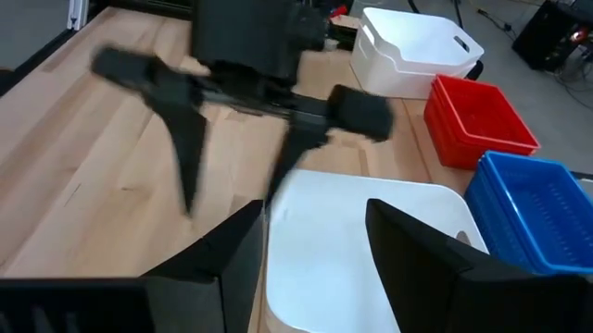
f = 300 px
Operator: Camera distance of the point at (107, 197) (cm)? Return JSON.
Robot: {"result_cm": 31.7}
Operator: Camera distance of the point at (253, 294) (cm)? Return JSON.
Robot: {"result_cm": 8.9}
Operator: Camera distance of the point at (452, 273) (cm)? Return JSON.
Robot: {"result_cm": 5.9}
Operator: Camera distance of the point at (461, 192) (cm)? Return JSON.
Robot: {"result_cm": 41.7}
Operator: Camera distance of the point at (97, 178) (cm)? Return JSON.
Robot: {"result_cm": 33.0}
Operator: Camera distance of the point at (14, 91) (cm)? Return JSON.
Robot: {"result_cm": 39.5}
